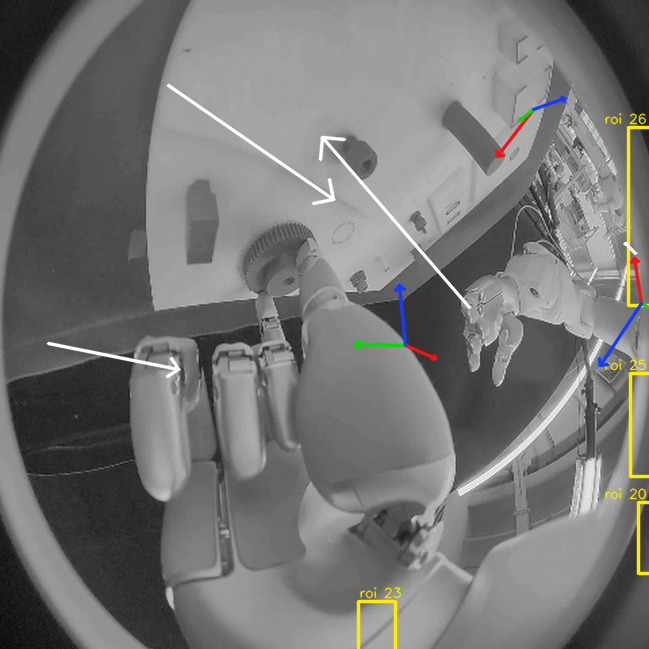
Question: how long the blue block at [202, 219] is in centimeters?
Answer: 3.1 cm.

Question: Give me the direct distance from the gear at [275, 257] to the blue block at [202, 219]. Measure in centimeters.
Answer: Around 6.2 cm, point to point.

